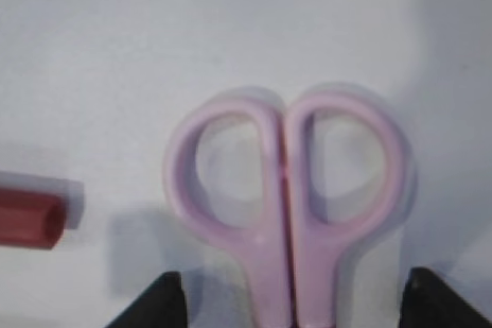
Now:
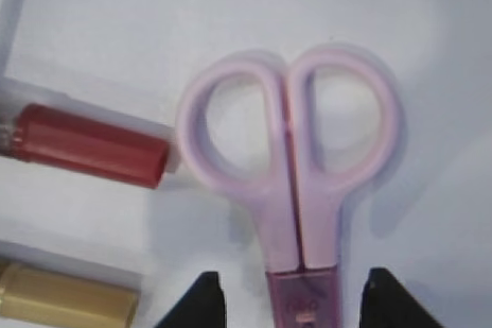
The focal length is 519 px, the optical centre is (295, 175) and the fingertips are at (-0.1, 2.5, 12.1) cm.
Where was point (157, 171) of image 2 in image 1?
[47, 230]
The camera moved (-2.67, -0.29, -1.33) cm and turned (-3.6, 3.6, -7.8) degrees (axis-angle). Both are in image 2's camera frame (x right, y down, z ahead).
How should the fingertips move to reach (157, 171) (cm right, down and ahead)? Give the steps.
Same point in image 1: (47, 230)
Lens distortion: small
With the camera's turn undone = (47, 230) rotated by (3.6, -3.6, 7.8) degrees = (3, 161)
Shift in x = 3 - 157 = -154 px
Pixels from centre = 3 - 295 = -292 px
Depth = (focal length × move right - pixels from centre × move ahead) / shift = (519 × (-2.67) - (-292) × (-1.33)) / (-154) = (-1385.73 - 388.36) / (-154) = -1774.09 / (-154) = 11.5 cm
Right of the camera = (x - centre x) × depth / focal length = (157 - 295) × 11.5 / 519 = -3.1 cm
Down from the camera = (y - centre y) × depth / focal length = (171 - 175) × 11.5 / 519 = -0.1 cm
Offset = (right, down, depth) - fingertips = (-3.1, -0.1, 11.5) - (-0.1, 2.5, 12.1) = (-3.0, -2.6, -0.6) cm
Between the fingers? no
